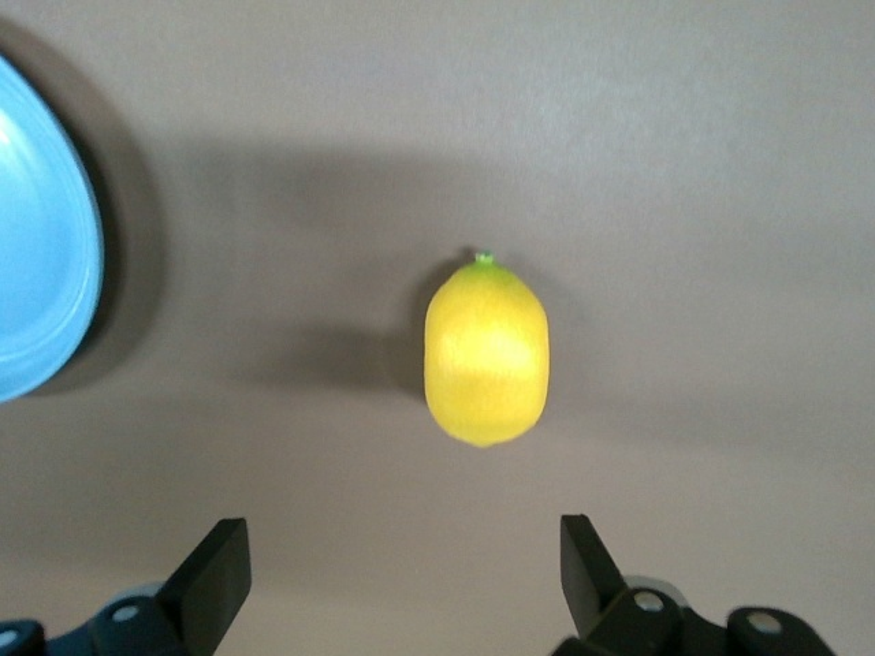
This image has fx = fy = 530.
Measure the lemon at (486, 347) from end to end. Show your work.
Actual span ≈ 8.8 cm
Edges: (486, 253), (486, 446)
Span in pixels = 446 − 253 = 193 px
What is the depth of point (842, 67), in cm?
23.1
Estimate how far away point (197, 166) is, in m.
0.255
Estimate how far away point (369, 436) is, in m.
0.299
